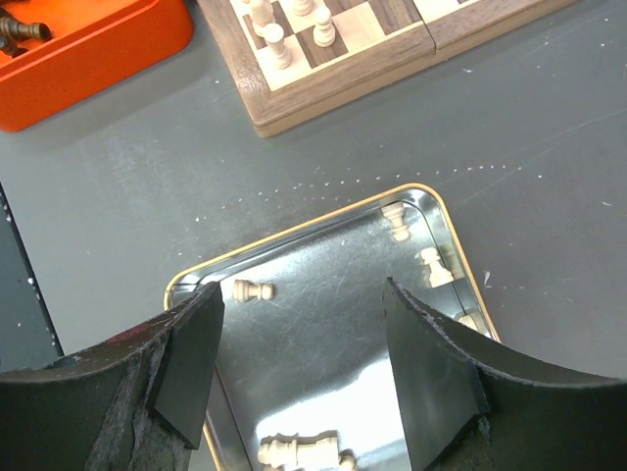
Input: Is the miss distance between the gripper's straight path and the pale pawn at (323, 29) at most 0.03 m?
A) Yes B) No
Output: A
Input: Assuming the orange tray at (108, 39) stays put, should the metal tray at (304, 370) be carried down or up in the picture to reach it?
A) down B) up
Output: B
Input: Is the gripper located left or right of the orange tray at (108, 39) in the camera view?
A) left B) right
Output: B
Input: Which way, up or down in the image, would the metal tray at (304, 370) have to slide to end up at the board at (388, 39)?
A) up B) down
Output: A
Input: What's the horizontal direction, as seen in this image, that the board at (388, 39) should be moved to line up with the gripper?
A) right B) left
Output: B
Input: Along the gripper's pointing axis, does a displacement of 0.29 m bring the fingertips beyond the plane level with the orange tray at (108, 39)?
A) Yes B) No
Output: A
